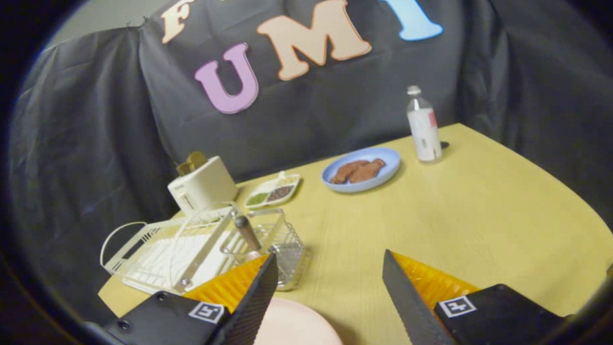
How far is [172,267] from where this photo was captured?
389 mm

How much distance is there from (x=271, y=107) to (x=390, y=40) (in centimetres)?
52.0

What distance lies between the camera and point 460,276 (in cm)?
17.6

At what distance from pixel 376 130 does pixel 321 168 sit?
0.26 metres

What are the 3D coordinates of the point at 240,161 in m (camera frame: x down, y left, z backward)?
(-0.055, 0.285, -0.911)

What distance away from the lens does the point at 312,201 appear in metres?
0.50

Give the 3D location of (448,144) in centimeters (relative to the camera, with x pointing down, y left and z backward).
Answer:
(-9.2, -39.8, -51.6)

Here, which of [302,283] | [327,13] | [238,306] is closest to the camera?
[238,306]

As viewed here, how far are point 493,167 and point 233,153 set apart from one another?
91.3 cm

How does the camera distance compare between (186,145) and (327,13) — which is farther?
(186,145)

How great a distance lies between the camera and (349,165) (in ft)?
1.92

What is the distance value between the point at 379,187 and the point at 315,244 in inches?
8.14

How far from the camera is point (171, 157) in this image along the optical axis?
963 millimetres

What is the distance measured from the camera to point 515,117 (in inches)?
18.69

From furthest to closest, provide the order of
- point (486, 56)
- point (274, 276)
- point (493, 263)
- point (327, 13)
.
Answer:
1. point (327, 13)
2. point (486, 56)
3. point (493, 263)
4. point (274, 276)

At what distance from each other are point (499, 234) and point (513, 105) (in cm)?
63.5

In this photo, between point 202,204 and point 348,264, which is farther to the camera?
point 202,204

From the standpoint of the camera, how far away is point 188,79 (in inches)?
31.33

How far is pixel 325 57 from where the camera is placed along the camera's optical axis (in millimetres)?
660

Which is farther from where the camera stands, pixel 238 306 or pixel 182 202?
pixel 182 202

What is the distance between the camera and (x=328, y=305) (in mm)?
221

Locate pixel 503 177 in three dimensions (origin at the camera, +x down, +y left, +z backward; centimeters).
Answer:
(1.2, -37.5, -29.0)

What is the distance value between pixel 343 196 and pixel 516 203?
13.97 inches
